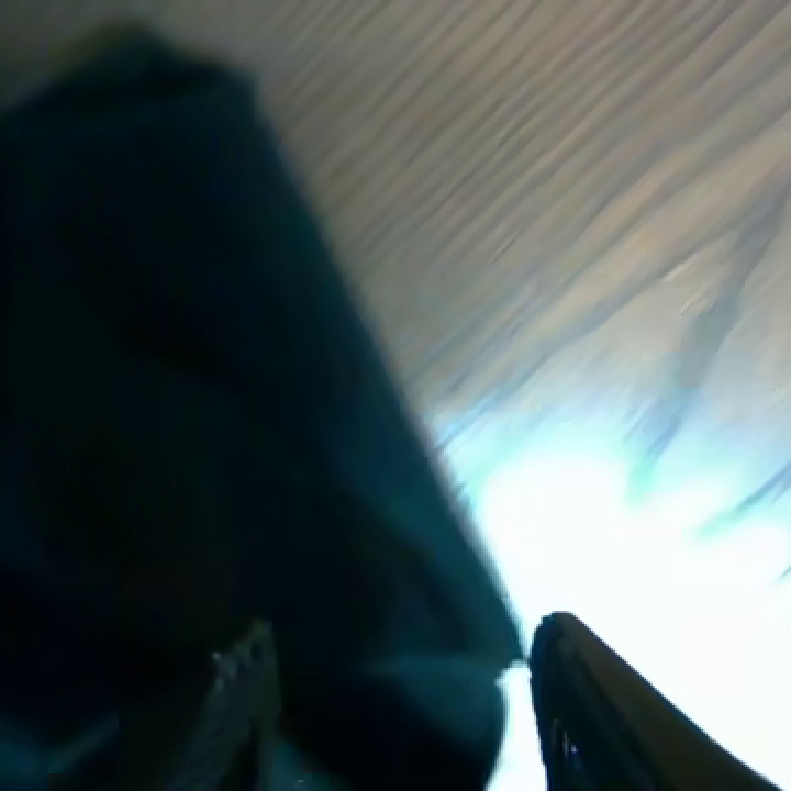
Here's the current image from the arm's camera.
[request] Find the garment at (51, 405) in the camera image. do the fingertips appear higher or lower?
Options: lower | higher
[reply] lower
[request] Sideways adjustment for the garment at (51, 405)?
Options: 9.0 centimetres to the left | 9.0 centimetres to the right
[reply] 9.0 centimetres to the left
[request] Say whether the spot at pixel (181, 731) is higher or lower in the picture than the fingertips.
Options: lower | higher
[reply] lower
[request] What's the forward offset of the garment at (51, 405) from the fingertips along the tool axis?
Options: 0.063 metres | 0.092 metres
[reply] 0.092 metres
